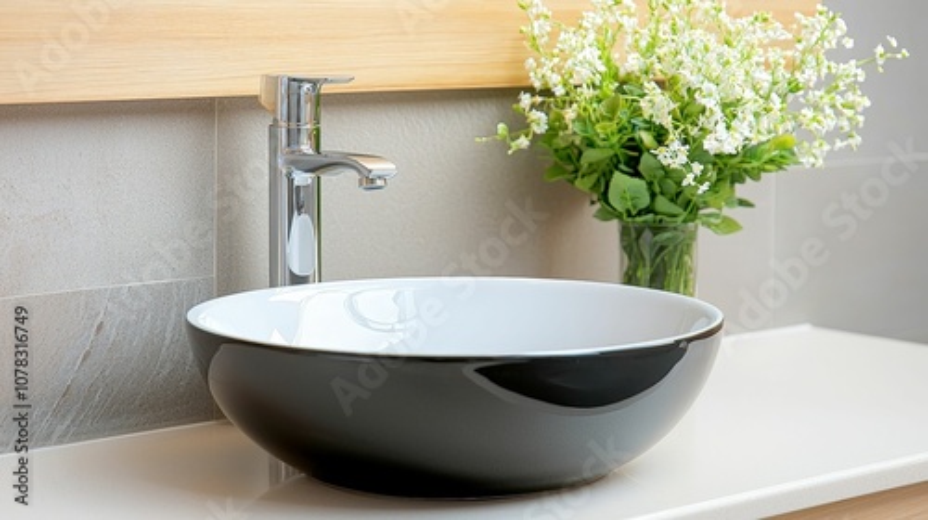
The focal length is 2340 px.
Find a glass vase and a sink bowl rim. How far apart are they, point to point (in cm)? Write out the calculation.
Glass vase: at (659, 257), depth ≈ 209.6 cm
Sink bowl rim: at (386, 355), depth ≈ 164.2 cm
Gap across the image ≈ 24.0 cm
Depth gap = 209.6 − 164.2 = 45.4 cm
Straight-line distance = √(gap across the image² + depth gap²) = √(24.0² + 45.4²) = 51.4 cm
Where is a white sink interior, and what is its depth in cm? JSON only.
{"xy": [455, 316], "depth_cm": 195.1}
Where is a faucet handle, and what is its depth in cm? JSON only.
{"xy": [296, 97], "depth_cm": 189.0}
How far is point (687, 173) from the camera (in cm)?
200.9
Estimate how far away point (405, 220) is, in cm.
207.7
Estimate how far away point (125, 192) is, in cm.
190.1
